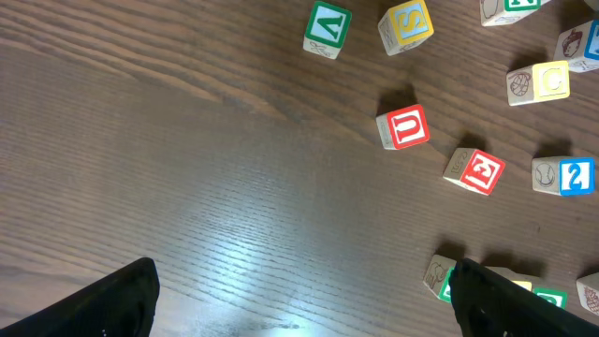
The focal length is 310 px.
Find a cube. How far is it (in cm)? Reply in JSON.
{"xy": [329, 18], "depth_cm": 23.2}
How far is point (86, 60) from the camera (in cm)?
25.7
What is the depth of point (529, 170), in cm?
27.8
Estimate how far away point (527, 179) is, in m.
0.279
